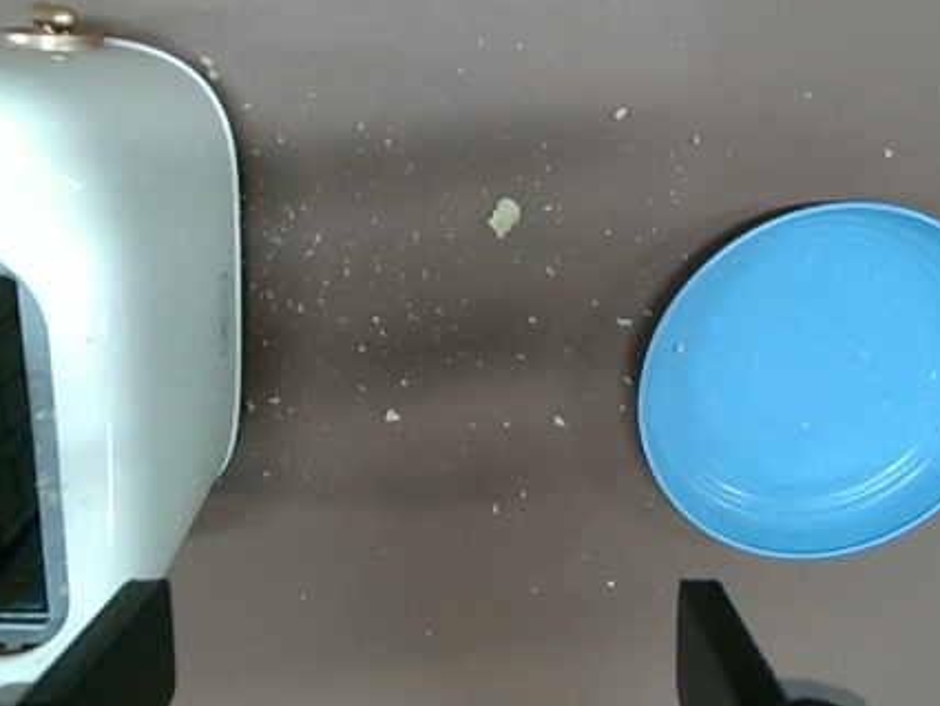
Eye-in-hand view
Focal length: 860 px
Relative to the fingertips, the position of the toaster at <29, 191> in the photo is higher.
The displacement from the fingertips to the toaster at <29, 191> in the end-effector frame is 124 millimeters to the left, 78 millimeters up and 95 millimeters forward.
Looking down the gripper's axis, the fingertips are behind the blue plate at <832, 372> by 290 millimeters.
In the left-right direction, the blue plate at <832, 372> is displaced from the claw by 196 millimeters to the right.
